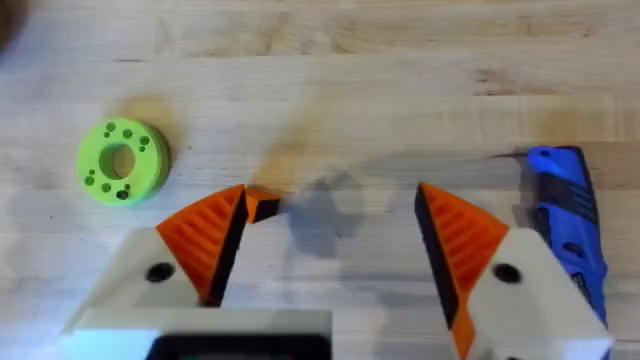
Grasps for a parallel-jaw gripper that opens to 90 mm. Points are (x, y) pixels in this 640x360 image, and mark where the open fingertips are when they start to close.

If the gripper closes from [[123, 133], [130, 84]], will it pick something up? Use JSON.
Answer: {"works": false, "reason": "finger_hits_object"}

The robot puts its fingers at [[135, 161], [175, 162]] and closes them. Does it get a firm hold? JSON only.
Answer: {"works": true}

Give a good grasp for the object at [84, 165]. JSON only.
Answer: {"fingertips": [[127, 160], [134, 110]]}

